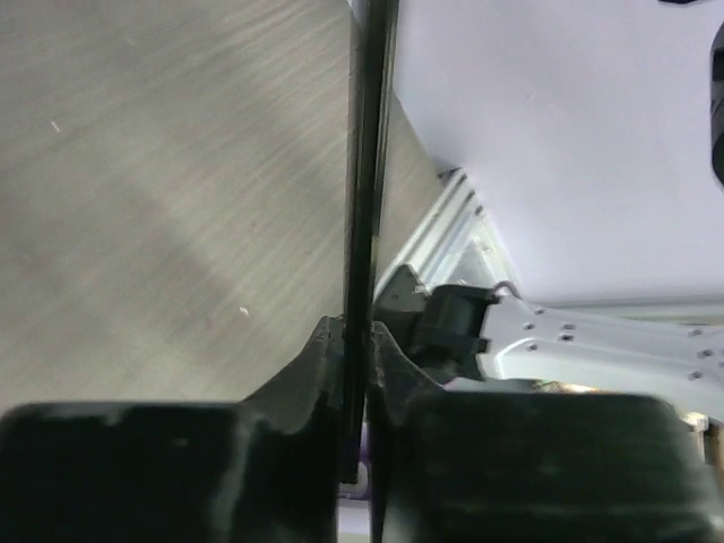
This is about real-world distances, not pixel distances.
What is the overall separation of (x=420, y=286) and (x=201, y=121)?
0.319 meters

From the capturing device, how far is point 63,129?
12.02 inches

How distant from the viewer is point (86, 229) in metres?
0.310

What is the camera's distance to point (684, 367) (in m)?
0.313

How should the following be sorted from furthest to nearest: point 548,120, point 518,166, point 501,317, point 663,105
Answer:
point 518,166
point 548,120
point 663,105
point 501,317

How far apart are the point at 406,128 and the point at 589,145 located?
23.3 centimetres

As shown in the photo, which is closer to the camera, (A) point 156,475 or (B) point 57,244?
(A) point 156,475

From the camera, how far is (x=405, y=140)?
589 mm

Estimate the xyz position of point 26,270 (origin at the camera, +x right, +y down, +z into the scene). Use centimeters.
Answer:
(-21.8, -0.2, 28.4)

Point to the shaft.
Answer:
(368, 169)

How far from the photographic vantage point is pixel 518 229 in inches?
27.50

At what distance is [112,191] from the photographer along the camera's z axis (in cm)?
32.5

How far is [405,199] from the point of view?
577 mm

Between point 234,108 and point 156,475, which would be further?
point 234,108

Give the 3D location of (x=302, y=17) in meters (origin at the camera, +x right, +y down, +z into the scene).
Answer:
(-0.065, -0.277, 0.476)

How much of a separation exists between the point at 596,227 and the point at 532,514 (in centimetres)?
68.5

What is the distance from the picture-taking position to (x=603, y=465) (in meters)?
0.031

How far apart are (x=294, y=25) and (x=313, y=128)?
0.110m
